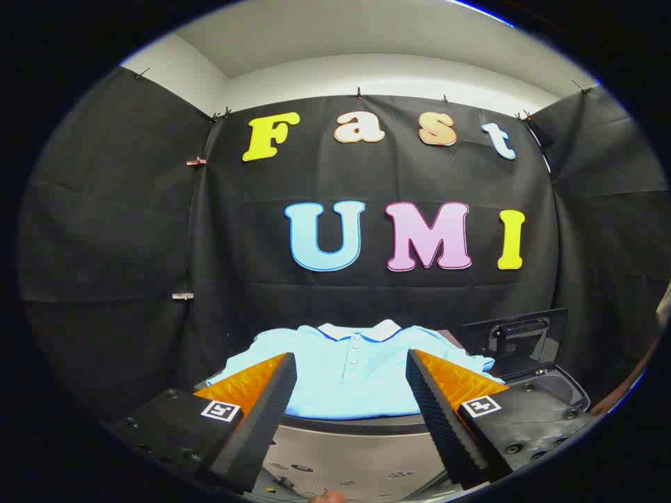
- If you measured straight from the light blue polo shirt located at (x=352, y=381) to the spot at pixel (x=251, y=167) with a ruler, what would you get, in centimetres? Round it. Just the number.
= 101
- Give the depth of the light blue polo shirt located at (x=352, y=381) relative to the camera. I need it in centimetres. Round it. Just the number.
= 25
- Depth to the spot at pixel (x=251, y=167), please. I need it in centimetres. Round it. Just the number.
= 93
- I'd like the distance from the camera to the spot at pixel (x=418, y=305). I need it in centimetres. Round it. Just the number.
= 86
